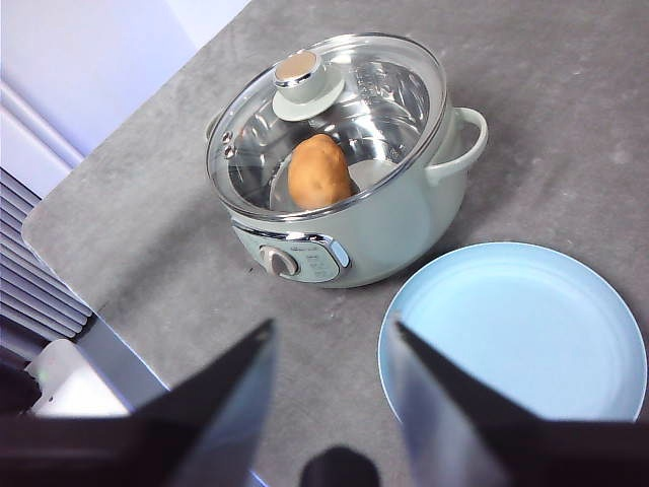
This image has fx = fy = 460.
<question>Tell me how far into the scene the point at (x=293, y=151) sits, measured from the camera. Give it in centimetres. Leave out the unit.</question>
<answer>52.1</answer>
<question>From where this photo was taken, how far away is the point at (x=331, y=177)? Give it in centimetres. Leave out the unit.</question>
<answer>44.7</answer>
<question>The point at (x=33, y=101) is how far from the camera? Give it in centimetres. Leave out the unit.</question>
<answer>131.4</answer>
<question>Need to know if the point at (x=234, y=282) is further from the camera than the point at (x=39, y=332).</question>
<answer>no</answer>
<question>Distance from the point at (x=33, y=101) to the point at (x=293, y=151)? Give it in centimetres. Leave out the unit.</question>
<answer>117.3</answer>
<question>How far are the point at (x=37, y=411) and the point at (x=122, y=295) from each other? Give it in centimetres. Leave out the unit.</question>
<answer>15.7</answer>
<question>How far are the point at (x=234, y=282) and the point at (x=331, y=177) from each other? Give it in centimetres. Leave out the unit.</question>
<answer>18.5</answer>
